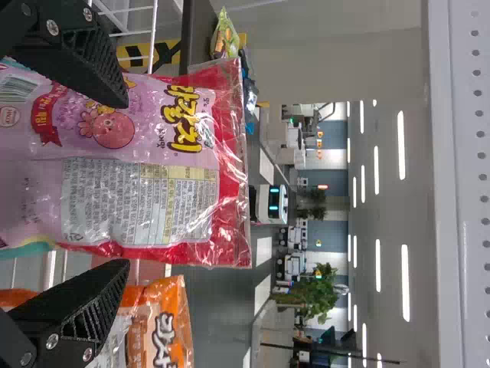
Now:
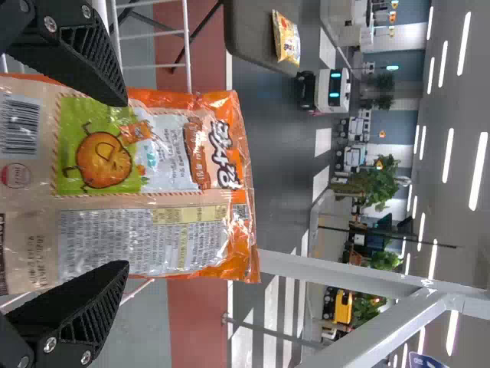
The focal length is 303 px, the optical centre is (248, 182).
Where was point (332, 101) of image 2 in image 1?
[272, 214]
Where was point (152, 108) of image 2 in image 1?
hidden
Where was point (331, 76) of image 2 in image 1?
[270, 191]
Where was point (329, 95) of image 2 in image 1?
[269, 208]
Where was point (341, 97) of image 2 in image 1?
[279, 211]
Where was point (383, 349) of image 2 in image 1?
out of view
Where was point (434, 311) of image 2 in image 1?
out of view
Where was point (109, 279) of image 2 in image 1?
on the gripper
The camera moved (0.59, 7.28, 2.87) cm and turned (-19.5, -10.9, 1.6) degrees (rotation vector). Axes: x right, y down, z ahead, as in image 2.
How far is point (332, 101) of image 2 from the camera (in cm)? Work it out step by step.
In image 1: (272, 214)
Lens distortion: small
Corrected for the turn = (272, 214) rotated by (19.5, 10.9, -1.6) degrees = (333, 107)
Disparity in y = 107 - 101 = 6 px, too small to triangulate
Depth ≈ 431.0 cm
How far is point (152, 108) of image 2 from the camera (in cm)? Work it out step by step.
In image 1: hidden, so can't triangulate
Depth ≈ 22.3 cm
